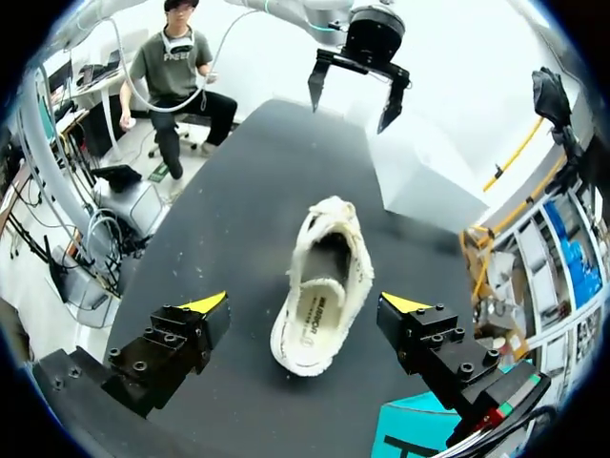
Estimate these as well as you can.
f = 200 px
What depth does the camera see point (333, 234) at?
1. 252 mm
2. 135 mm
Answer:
1.
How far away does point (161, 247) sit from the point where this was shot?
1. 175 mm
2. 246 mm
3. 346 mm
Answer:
2.
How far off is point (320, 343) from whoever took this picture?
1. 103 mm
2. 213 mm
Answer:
2.
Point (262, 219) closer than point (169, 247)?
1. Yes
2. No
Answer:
2.
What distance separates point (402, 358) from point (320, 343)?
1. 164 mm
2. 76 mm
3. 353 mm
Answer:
1.
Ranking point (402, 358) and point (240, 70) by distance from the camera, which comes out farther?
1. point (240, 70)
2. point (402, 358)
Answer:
1.
